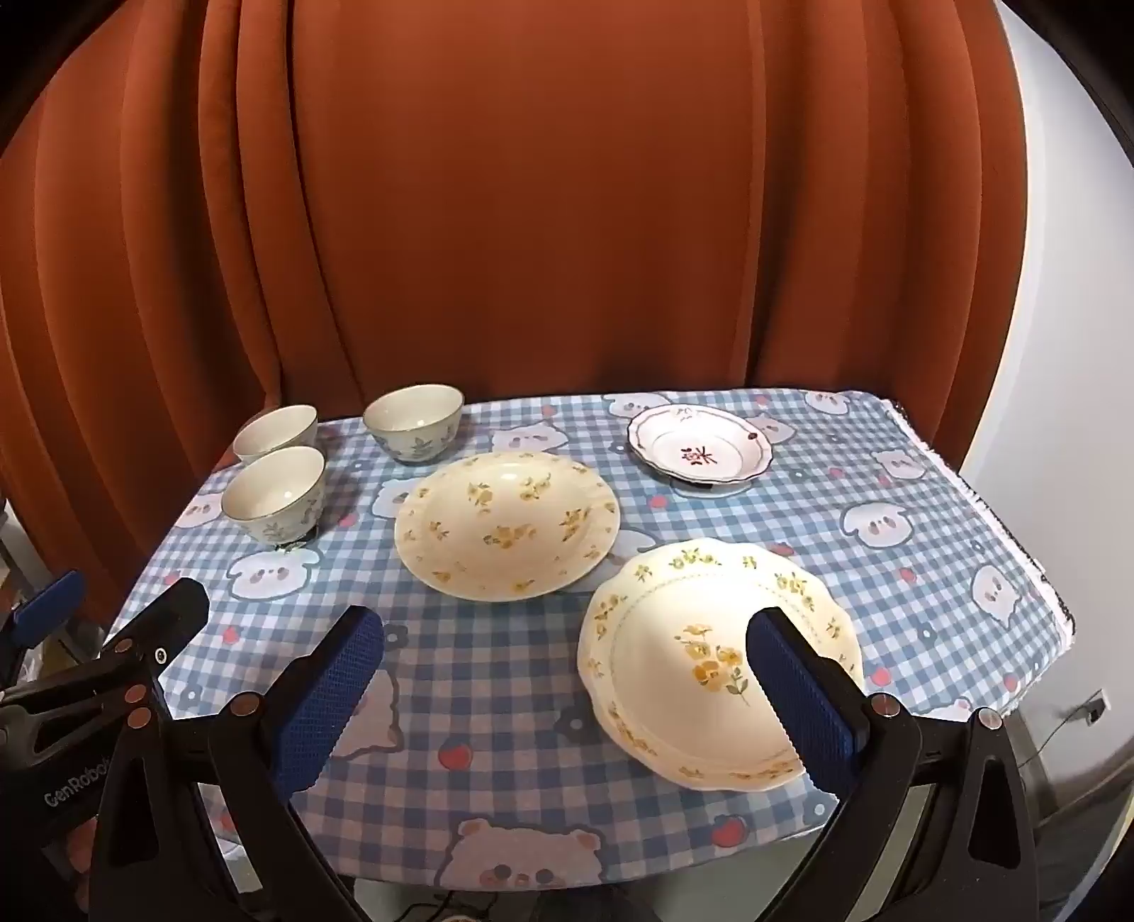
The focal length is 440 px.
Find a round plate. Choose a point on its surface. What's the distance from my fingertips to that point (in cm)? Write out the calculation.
Where the fingertips would meet: pixel (567, 607), depth ≈ 12.9 cm
Round plate: pixel (502, 526), depth ≈ 42.1 cm
Ahead = object depth - fingertip depth = 42.1 - 12.9 = 29.2 cm
Right of the fingertips ≈ -6.1 cm
Down from the fingertips ≈ 0.2 cm
Total distance = √(ahead² + right² + down²) = √(29.2² + (-6.1)² + 0.2²) = 29.8 cm
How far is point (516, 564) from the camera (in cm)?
37.7
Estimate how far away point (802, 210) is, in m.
0.481
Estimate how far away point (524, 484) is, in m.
0.460
